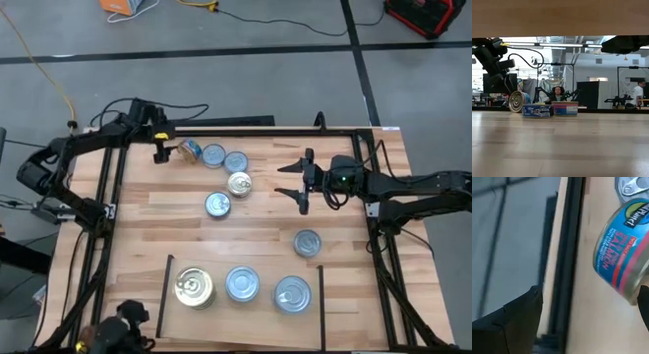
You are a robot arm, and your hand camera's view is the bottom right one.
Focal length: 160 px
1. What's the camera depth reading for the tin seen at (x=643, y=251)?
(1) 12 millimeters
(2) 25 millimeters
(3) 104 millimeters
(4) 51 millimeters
(3)
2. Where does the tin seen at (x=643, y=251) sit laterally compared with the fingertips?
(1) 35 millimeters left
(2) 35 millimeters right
(2)
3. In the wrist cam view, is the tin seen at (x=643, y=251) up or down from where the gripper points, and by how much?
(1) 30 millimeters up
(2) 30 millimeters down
(1)
